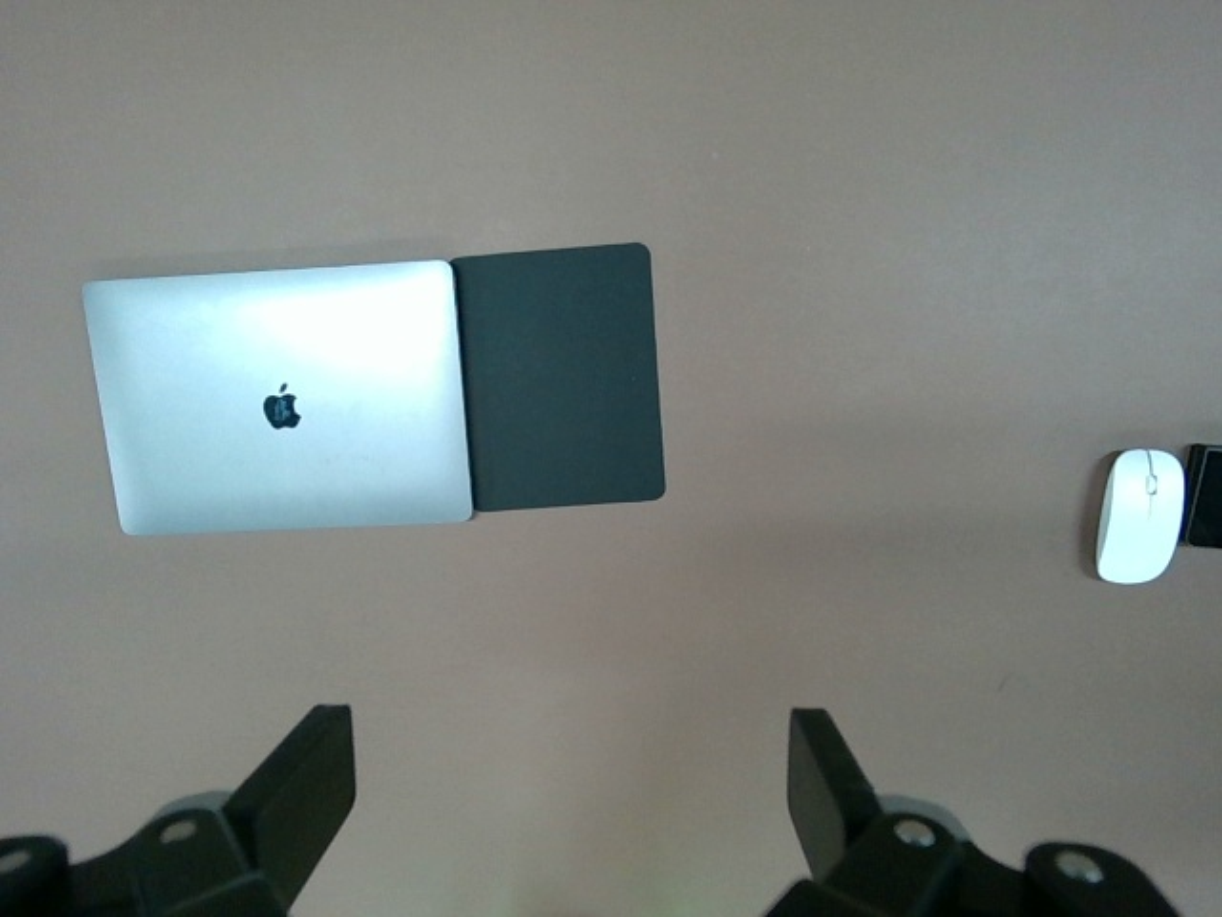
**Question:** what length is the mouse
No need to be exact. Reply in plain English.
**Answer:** 11 cm.

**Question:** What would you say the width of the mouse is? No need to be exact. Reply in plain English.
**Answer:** roughly 6 cm

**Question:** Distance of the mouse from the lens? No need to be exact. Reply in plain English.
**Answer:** I'd estimate 59 cm.

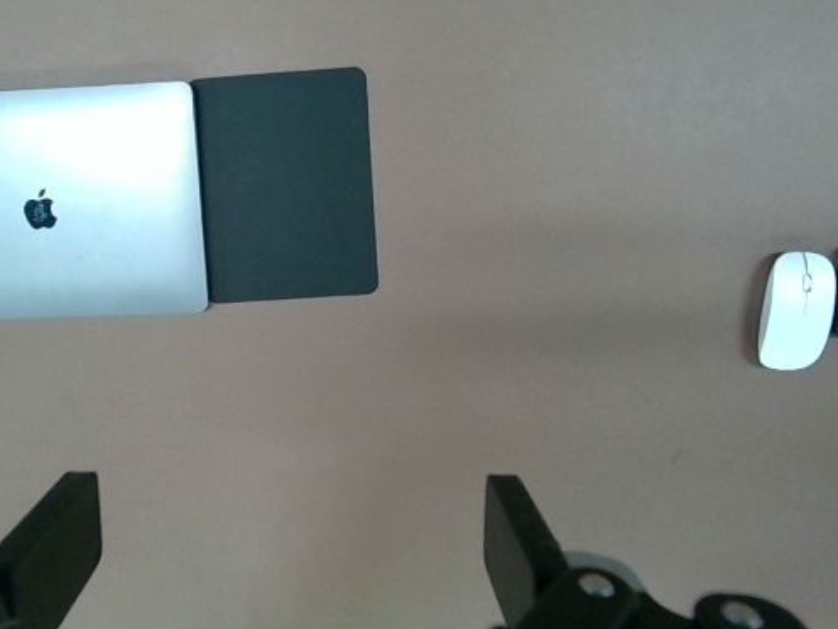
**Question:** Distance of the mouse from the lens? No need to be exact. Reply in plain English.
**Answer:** I'd estimate 59 cm.

